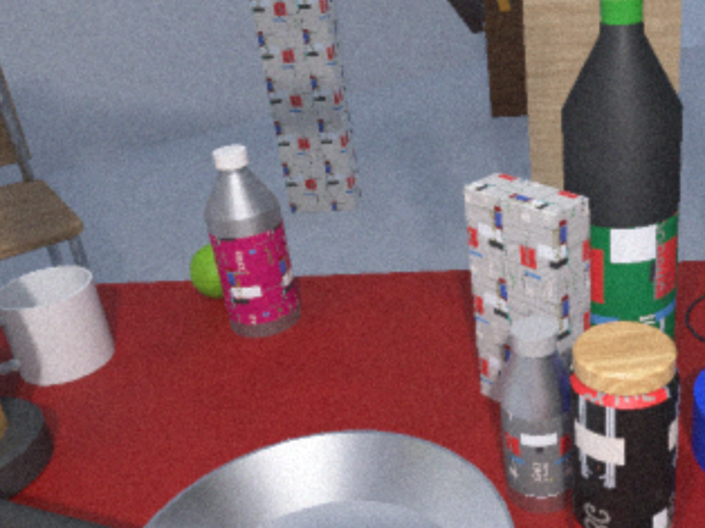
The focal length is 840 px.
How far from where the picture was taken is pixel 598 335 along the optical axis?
1.560ft

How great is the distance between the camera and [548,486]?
555 millimetres

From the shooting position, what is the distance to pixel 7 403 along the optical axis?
73.7cm

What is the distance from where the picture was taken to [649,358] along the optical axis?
447 mm

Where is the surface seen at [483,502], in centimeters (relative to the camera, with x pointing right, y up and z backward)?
(8.5, -15.3, -53.6)

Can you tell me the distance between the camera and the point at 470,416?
675mm

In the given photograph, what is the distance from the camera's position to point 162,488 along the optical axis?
2.167 ft

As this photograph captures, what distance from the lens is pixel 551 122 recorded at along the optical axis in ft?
4.937

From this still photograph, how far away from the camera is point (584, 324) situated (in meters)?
0.611

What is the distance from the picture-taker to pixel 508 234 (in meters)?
0.597
